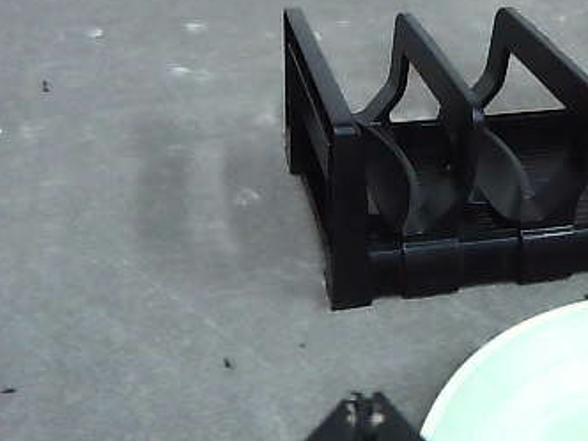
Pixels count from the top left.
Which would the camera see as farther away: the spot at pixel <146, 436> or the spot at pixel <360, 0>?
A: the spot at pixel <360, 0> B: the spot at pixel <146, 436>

A: the spot at pixel <360, 0>

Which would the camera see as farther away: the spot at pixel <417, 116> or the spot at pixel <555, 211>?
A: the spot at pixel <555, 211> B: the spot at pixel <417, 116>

B: the spot at pixel <417, 116>

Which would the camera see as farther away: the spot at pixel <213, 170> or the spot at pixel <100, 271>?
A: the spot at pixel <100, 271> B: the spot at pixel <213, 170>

B: the spot at pixel <213, 170>

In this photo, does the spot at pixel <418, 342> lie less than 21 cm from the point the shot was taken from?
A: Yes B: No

B: No

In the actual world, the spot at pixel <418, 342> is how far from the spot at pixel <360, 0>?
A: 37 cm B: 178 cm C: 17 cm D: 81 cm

A: 37 cm

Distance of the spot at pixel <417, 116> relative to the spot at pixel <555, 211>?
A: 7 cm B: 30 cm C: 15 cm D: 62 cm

C: 15 cm

